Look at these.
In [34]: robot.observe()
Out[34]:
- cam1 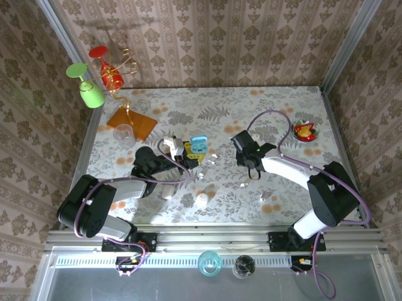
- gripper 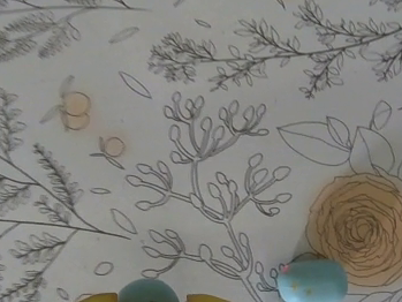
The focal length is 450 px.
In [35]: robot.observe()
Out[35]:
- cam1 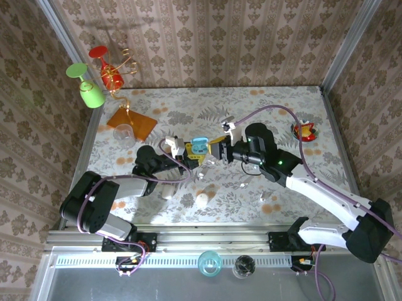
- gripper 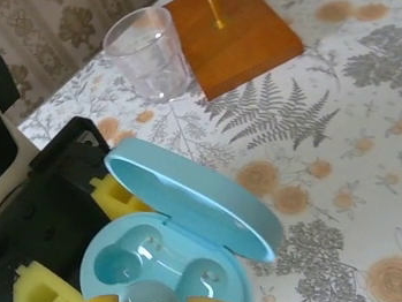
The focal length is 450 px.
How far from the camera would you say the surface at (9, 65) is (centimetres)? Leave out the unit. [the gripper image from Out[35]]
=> 66.7
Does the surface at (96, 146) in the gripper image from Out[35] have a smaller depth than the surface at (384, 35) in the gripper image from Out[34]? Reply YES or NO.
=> NO.
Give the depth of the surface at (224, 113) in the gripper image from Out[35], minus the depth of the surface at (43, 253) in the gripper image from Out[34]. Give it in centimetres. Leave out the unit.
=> 35.2
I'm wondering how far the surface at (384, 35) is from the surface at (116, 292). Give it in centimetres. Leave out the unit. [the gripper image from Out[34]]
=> 13.0
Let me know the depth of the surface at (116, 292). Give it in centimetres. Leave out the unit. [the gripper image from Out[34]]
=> 15.0
